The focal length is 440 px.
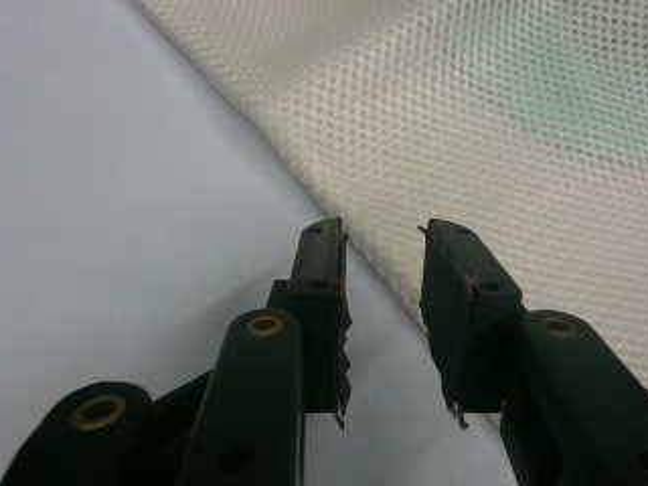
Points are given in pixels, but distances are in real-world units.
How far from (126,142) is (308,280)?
12.0 centimetres

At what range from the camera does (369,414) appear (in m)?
0.12

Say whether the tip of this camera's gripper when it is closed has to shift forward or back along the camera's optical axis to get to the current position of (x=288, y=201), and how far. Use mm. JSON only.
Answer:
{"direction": "forward", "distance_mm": 46}

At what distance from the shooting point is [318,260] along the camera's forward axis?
0.09 metres

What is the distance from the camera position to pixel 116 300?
13.8 centimetres

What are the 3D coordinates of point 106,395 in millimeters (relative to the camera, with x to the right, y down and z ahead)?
(-31, 22, 63)

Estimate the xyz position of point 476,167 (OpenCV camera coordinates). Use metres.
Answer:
(0.058, -0.029, 0.163)

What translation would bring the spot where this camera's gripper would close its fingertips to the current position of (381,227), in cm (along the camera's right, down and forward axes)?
(0.4, -0.7, 3.7)

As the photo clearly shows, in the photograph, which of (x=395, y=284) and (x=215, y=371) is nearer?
(x=215, y=371)

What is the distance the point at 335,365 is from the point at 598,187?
14.0cm

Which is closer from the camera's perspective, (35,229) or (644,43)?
(35,229)

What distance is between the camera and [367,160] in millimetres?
161

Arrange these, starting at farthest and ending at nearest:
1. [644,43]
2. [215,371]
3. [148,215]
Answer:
[644,43] → [148,215] → [215,371]

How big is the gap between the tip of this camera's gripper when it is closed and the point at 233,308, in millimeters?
54

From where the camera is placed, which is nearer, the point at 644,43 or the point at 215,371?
the point at 215,371

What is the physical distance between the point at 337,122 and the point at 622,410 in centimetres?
13.2

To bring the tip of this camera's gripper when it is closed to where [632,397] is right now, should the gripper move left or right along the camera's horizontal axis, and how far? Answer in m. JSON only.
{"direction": "right", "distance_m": 0.024}

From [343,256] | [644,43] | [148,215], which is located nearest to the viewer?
[343,256]

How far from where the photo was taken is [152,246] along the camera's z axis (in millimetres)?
147

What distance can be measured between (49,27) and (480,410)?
0.22 meters

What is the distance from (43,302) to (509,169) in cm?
16.5

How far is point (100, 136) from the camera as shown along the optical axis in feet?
0.55

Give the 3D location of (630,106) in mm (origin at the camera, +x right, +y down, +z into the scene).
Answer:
(127, -57, 175)

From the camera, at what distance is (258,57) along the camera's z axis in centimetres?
17.1

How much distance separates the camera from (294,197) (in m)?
0.16

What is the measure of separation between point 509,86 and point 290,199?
4.07 inches

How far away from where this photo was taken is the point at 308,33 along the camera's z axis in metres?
0.18
